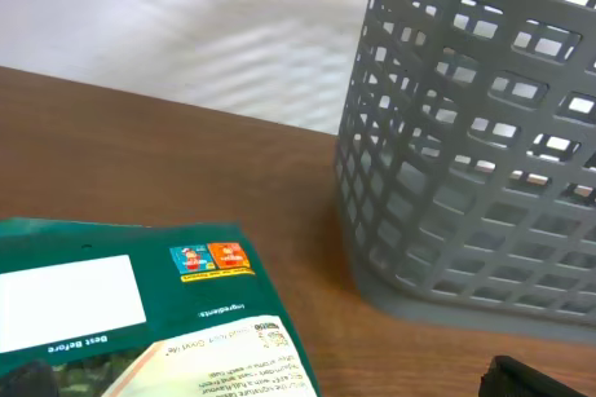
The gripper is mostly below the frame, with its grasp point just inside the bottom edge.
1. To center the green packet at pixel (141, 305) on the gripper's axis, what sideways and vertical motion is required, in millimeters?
67 left / 50 down
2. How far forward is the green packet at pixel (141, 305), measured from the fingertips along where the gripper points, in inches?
3.9
